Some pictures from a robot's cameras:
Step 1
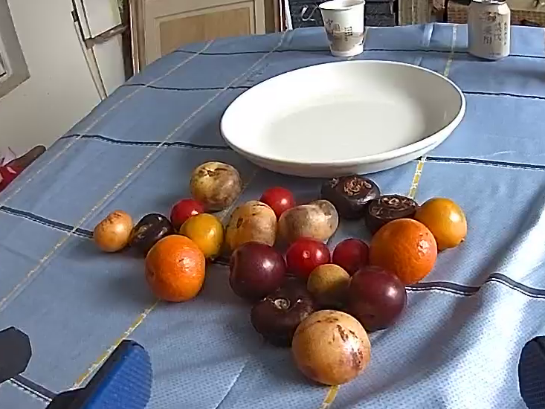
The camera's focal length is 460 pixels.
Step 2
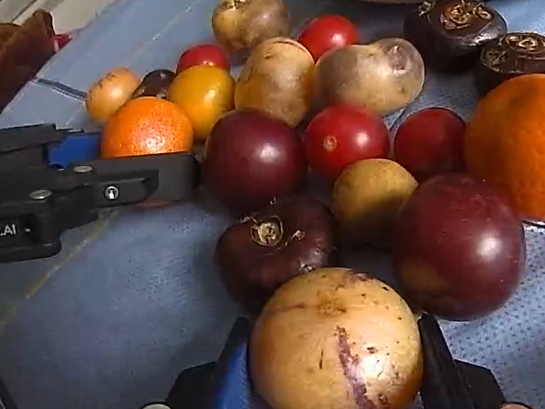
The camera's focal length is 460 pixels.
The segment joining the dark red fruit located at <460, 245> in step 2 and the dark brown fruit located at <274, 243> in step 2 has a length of 6 cm.
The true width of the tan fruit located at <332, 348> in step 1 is 4 cm.
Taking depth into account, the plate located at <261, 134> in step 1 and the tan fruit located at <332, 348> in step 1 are 31 cm apart.
